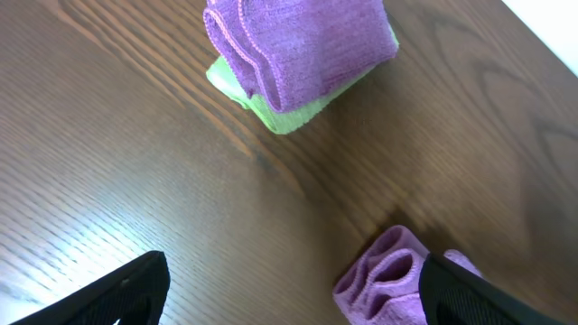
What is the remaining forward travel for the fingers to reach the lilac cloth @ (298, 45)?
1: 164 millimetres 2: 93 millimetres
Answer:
1
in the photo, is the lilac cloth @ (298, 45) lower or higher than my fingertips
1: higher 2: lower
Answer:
1
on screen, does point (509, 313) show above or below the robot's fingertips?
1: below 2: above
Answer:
1
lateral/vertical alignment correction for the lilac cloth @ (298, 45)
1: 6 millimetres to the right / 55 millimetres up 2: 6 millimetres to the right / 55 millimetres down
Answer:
1
